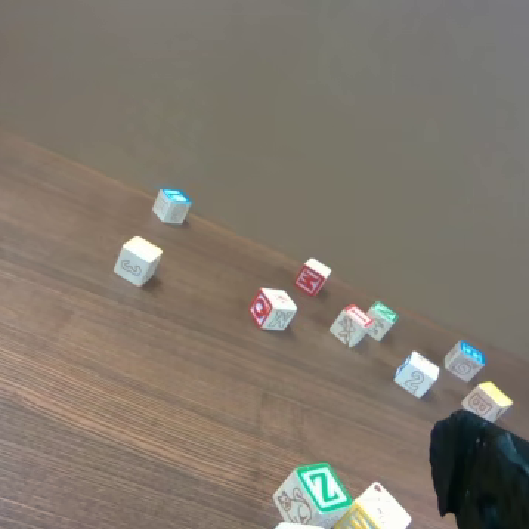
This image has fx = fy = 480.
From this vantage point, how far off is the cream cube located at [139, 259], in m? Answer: 0.430 m
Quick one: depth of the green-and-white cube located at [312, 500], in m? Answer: 0.281 m
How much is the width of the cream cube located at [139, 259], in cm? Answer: 3.5 cm
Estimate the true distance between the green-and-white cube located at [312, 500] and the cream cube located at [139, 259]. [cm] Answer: 24.2 cm
